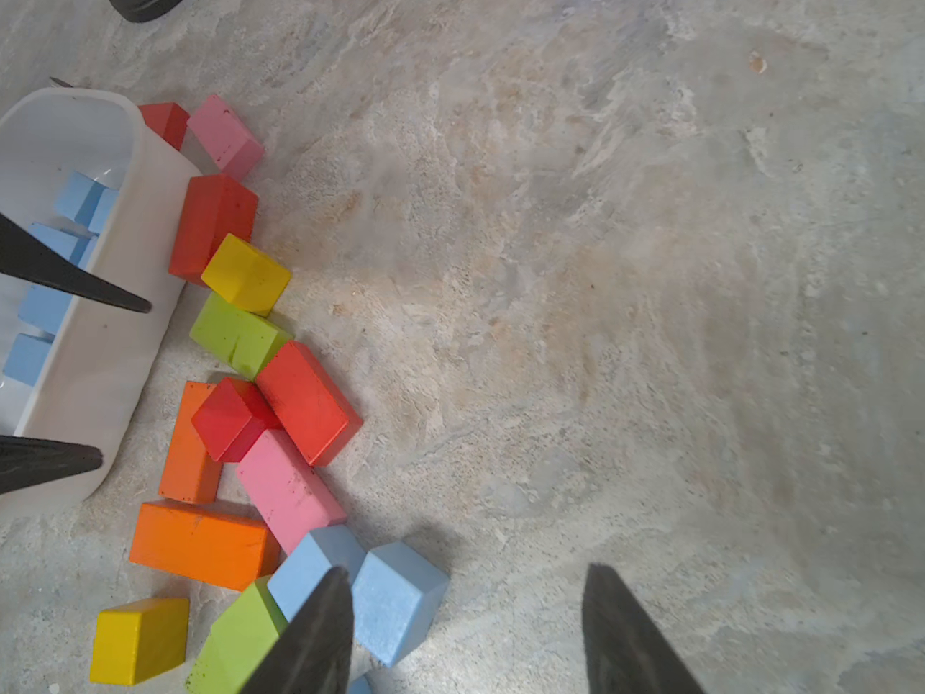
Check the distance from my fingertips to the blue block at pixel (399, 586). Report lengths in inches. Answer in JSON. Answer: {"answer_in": 4.9}
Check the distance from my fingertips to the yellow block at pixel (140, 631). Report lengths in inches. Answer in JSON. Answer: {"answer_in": 9.3}
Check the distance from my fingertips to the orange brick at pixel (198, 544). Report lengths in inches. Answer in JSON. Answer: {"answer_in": 8.8}
